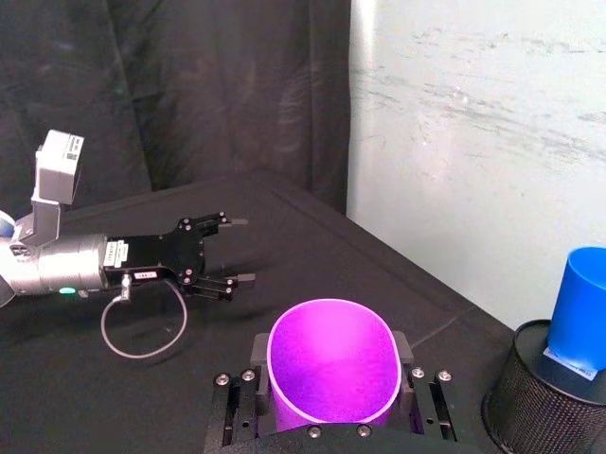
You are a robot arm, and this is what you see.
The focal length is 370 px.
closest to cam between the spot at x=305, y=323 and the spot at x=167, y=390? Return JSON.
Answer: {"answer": "spot at x=305, y=323"}
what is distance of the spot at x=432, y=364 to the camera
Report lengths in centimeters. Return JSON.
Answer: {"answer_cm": 40.9}
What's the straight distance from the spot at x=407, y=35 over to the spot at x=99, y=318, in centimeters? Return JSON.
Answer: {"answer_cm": 79.6}
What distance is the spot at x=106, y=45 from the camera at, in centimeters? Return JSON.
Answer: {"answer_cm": 65.1}
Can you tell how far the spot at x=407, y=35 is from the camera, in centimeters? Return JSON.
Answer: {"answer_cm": 80.5}
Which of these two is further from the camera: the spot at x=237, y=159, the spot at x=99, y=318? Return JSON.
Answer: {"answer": "spot at x=237, y=159"}
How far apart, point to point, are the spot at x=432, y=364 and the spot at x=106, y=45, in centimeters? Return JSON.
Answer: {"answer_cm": 72.2}
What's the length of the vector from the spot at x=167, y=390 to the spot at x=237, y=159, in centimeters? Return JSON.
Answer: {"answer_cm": 60.3}
